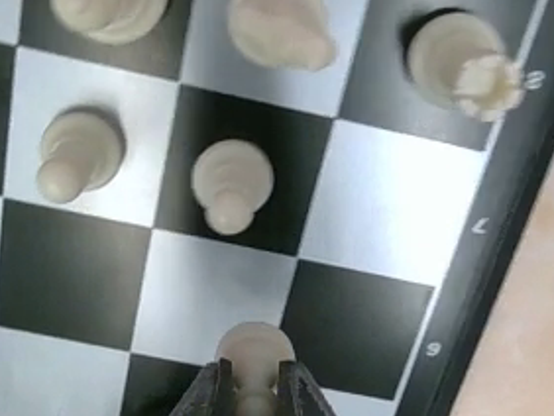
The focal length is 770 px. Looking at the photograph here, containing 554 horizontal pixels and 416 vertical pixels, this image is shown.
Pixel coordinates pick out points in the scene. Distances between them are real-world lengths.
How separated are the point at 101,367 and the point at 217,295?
0.109ft

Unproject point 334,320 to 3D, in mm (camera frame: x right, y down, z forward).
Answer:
(13, 25, 172)

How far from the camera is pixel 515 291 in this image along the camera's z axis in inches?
7.39

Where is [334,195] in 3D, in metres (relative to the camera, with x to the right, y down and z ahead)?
(0.012, -0.002, 0.161)

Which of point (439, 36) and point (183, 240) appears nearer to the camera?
point (439, 36)

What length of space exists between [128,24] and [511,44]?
0.072 meters

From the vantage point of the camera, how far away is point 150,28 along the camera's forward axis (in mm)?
143

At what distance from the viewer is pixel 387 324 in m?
0.173

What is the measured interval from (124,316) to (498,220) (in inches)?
3.31

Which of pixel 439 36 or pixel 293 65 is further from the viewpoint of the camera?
pixel 439 36

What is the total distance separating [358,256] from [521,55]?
0.170ft

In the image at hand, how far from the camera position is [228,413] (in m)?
0.117

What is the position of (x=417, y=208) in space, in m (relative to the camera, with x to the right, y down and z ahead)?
(0.030, 0.000, 0.163)

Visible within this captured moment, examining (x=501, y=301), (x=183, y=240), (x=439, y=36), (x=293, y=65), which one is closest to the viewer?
(x=293, y=65)

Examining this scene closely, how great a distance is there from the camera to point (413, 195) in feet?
0.530

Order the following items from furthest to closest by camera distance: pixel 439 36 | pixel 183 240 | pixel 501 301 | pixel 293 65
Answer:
pixel 501 301 > pixel 183 240 > pixel 439 36 > pixel 293 65

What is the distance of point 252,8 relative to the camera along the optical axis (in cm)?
12.5

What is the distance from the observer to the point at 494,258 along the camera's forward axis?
6.54 inches

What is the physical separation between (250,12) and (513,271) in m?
0.098

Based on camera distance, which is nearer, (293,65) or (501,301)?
(293,65)

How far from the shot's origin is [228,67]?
15.1 cm

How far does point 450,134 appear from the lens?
0.514 ft
